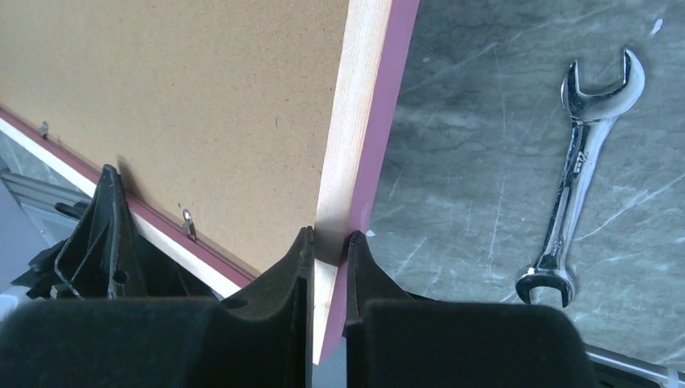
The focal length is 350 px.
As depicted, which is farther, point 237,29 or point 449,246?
point 449,246

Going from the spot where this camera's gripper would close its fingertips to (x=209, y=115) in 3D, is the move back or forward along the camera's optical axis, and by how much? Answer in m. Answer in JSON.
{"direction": "forward", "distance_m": 0.040}

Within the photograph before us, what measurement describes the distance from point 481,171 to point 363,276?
22.0 cm

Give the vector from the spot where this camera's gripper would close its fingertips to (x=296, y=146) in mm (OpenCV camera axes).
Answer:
(-19, -40, 12)

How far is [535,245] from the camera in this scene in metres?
0.300

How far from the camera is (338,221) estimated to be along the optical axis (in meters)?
0.139

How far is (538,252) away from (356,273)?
0.267 m

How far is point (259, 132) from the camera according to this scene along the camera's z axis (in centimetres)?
17.2

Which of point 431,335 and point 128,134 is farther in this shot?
point 128,134

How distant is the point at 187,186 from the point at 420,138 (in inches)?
7.00

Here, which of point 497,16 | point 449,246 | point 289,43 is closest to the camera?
point 289,43

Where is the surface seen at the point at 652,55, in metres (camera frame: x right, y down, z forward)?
(0.177, -0.080, 0.202)

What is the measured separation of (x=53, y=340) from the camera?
31 mm

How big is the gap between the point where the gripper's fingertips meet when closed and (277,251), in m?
0.054

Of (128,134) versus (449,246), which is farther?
(449,246)

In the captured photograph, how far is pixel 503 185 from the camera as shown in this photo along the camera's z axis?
28.1cm

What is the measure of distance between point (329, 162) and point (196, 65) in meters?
0.104

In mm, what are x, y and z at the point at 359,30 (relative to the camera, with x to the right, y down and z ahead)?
(3, -51, 110)

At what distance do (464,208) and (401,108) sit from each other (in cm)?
10.3

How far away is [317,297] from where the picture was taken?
157 millimetres

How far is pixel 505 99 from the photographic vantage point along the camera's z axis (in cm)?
24.5

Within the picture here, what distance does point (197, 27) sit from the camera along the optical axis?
0.577 ft

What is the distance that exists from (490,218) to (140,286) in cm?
27.0

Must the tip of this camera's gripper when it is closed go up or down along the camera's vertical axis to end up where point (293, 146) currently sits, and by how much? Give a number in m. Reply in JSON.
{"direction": "up", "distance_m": 0.040}

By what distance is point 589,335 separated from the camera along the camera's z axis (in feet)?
0.102

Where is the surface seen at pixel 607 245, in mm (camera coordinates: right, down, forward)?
(205, 42, 275)

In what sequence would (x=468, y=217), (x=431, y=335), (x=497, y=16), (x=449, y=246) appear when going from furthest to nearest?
(x=449, y=246) > (x=468, y=217) > (x=497, y=16) > (x=431, y=335)
